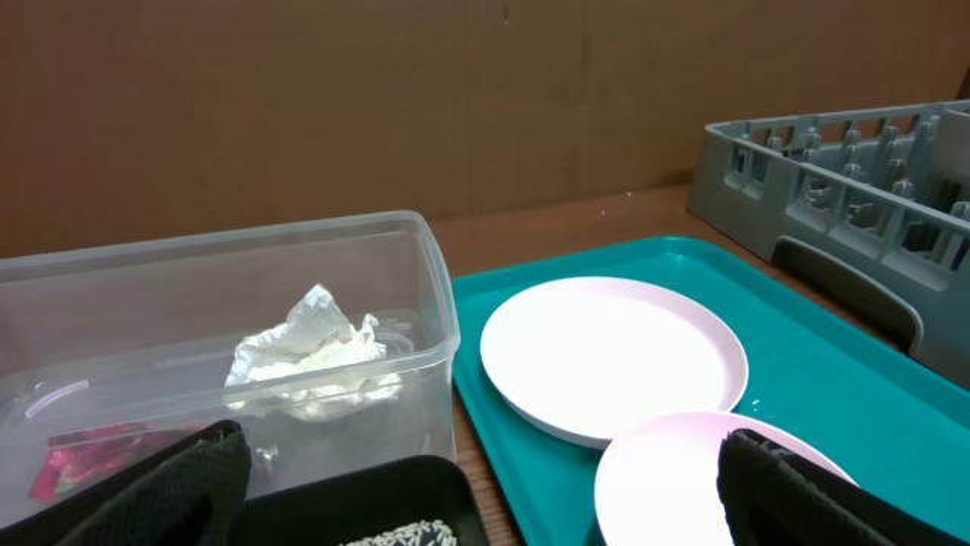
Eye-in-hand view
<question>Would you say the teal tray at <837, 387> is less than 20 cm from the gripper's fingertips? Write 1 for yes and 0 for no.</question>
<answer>0</answer>
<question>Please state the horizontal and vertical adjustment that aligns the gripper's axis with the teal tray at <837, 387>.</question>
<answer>24.2 cm to the right; 14.5 cm down</answer>
